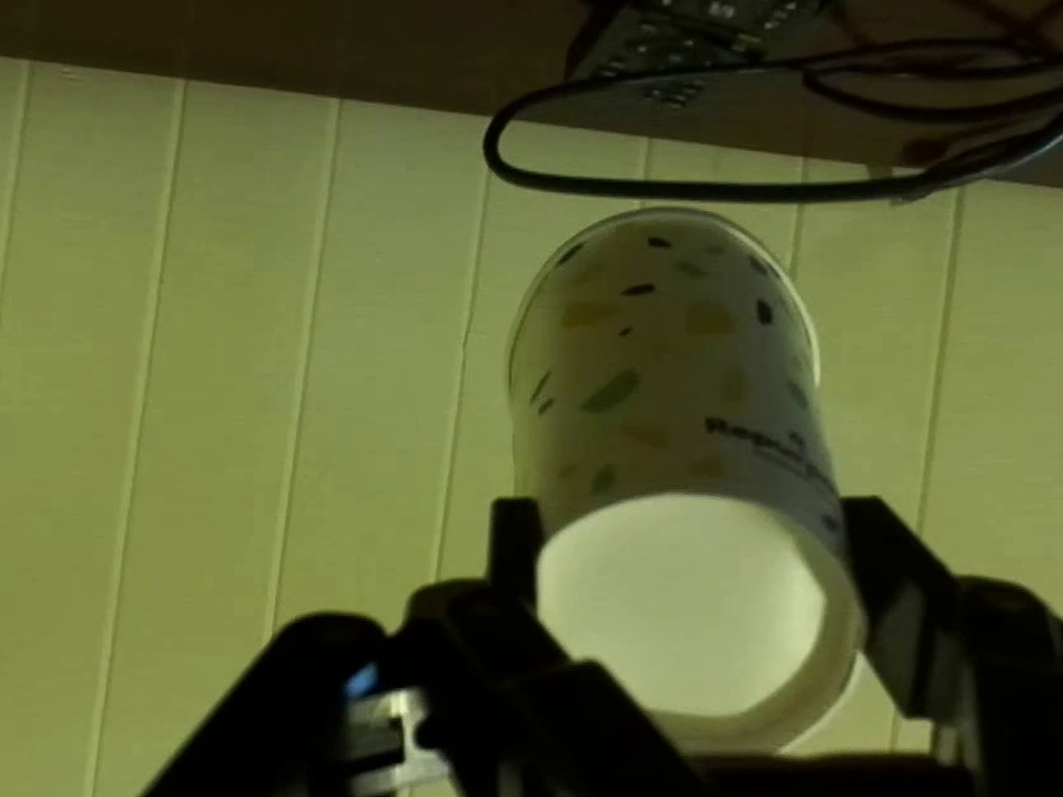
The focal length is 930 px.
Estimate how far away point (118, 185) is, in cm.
48.4
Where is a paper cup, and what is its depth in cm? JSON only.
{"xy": [661, 358], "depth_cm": 16.2}
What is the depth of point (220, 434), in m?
0.486
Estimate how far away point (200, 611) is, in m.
0.485
